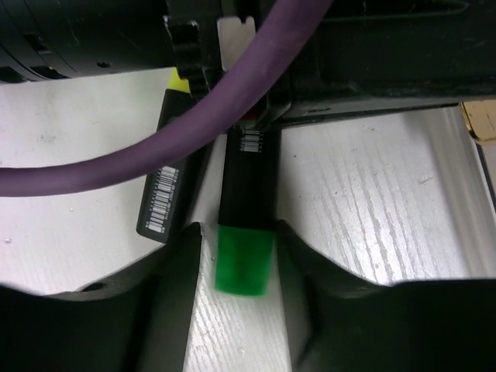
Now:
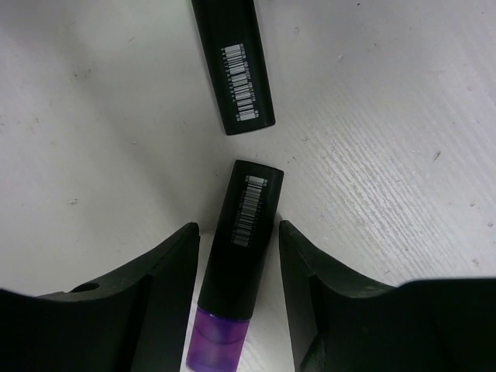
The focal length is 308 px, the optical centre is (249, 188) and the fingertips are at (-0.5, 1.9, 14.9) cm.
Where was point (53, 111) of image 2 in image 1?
[15, 160]
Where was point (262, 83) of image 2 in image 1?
[180, 209]
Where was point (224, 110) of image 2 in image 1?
[141, 211]
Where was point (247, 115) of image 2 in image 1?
[155, 227]
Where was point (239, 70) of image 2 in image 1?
[166, 189]
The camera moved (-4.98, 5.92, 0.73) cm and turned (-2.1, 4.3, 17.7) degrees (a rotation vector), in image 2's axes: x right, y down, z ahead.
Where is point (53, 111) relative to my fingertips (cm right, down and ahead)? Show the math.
Same point in image 1: (15, 160)
Lens distortion: small
Without the rotation = (15, 160) rotated by (2.1, -4.3, -17.7) degrees = (-22, 228)
Disparity in y = 228 - 111 = 117 px
Pixels from centre = 228 - 188 = 40 px
Depth = (focal length * move down - pixels from centre * move ahead) / disparity = (308 * 5.92 - 40 * 0.73) / 117 = (1823.36 - 29.2) / 117 = 1794.16 / 117 = 15.3 cm
Right of the camera: about -9.9 cm
Down from the camera: about -3.8 cm
Offset = (right, down, depth) - fingertips = (-9.9, -3.8, 15.3) - (-0.5, 1.9, 14.9) = (-9.4, -5.7, 0.4) cm
Would closing now pinch that exact spot? no
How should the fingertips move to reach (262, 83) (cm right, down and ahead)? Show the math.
Same point in image 1: (180, 209)
Lens distortion: small
Without the rotation = (180, 209) rotated by (2.1, -4.3, -17.7) degrees = (164, 222)
Disparity in y = 222 - 83 = 139 px
Pixels from centre = 222 - 188 = 34 px
Depth = (focal length * move down - pixels from centre * move ahead) / disparity = (308 * 5.92 - 34 * 0.73) / 139 = (1823.36 - 24.82) / 139 = 1798.54 / 139 = 12.9 cm
Right of the camera = (x - centre x) * depth / focal length = (262 - 249) * 12.9 / 308 = 0.5 cm
Down from the camera = (y - centre y) * depth / focal length = (83 - 188) * 12.9 / 308 = -4.4 cm
Offset = (right, down, depth) - fingertips = (0.5, -4.4, 12.9) - (-0.5, 1.9, 14.9) = (1.0, -6.3, -2.0) cm
Would closing now pinch that exact spot? no
